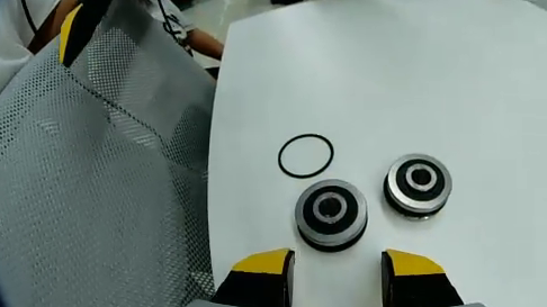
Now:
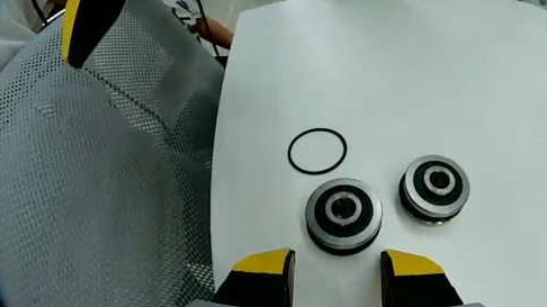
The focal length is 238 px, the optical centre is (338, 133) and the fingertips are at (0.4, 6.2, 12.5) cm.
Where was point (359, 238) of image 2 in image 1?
[346, 234]
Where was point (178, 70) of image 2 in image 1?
[171, 83]
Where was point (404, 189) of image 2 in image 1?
[388, 187]
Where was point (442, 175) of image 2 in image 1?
[424, 173]
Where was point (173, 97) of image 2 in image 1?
[168, 110]
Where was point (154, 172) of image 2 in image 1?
[154, 183]
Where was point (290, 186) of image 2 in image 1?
[281, 189]
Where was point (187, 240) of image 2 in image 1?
[187, 246]
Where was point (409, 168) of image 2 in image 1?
[391, 167]
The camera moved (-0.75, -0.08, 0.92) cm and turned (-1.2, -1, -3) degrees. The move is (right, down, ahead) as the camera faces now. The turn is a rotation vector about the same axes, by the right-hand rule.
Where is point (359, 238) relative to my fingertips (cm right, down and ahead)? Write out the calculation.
Same point in image 1: (346, 234)
Lens distortion: too large to triangulate
Depth by eye ≈ 11.3 cm
Right of the camera ≈ 1.1 cm
Down from the camera ≈ 5.4 cm
Offset = (right, down, depth) − fingertips = (1.1, 5.4, 11.3) − (0.4, 6.2, 12.5) = (0.7, -0.8, -1.2) cm
Is that point where the fingertips would close? yes
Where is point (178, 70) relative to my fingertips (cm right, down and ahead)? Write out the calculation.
Same point in image 1: (171, 83)
Lens distortion: too large to triangulate
Depth by eye ≈ 20.7 cm
Right of the camera ≈ -17.1 cm
Down from the camera ≈ -6.8 cm
Offset = (right, down, depth) − fingertips = (-17.1, -6.8, 20.7) − (0.4, 6.2, 12.5) = (-17.5, -13.0, 8.2) cm
Is that point where the fingertips would close? no
